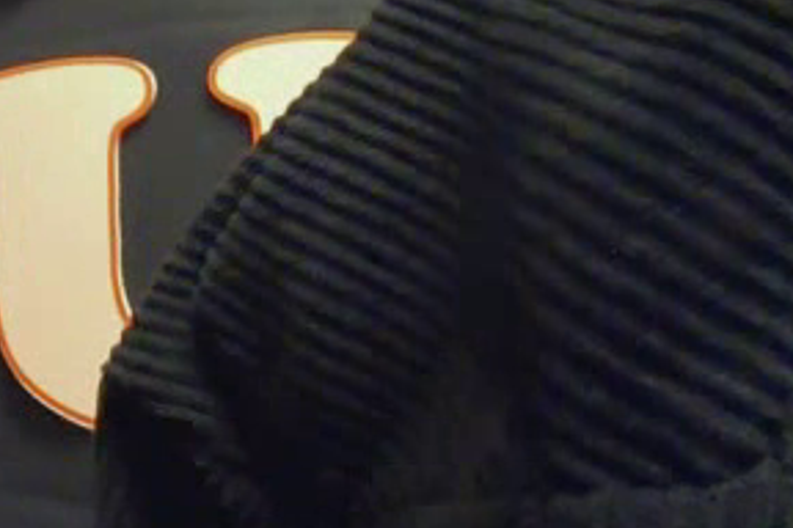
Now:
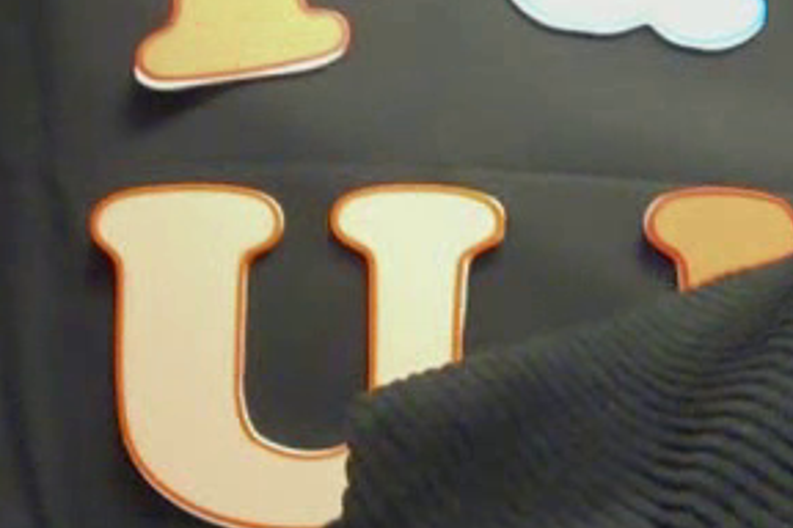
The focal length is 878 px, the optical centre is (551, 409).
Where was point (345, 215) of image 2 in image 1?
[223, 74]
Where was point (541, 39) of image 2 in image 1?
out of view
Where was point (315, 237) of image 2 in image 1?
[191, 101]
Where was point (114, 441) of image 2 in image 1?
out of view
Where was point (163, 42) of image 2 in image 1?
out of view
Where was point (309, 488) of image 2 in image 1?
hidden
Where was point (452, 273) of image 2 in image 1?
hidden
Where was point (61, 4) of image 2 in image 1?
out of view
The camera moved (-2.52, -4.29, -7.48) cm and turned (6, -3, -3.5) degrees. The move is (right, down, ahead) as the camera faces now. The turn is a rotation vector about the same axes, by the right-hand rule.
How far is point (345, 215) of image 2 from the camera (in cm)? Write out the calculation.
Match in image 1: (223, 74)
Lens distortion: too large to triangulate
Depth by eye ~ 66.6 cm
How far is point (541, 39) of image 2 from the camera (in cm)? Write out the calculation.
Match in image 1: out of view, so can't triangulate
Depth by eye ~ 69.9 cm
